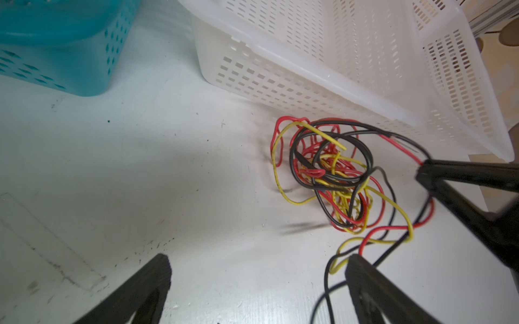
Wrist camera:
- To slide the teal basket at <63, 38> to the horizontal centre of the photo, which way should it move, left or right?
- Right.
- Would panning the wrist camera slightly right bring the teal basket at <63, 38> nearer the image centre?
- No.
